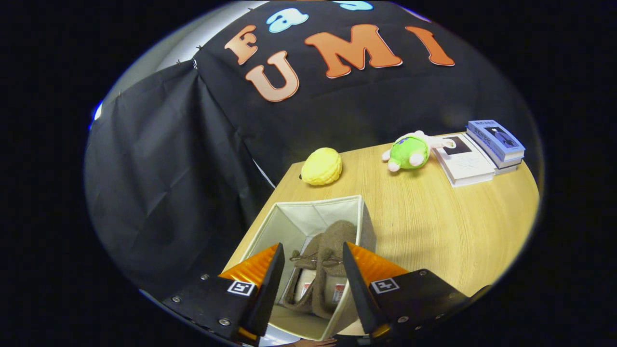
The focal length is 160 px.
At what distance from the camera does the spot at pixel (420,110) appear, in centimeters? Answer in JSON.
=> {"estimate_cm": 52.9}
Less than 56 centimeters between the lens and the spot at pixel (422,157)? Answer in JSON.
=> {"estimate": true}
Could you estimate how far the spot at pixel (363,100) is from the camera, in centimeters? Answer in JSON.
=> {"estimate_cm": 61.1}
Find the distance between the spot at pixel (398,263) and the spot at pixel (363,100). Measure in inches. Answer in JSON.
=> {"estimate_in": 28.0}
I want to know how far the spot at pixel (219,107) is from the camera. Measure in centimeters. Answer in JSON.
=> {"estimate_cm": 80.5}
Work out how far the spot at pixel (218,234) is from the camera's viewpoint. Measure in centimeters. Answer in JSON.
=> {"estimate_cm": 76.9}
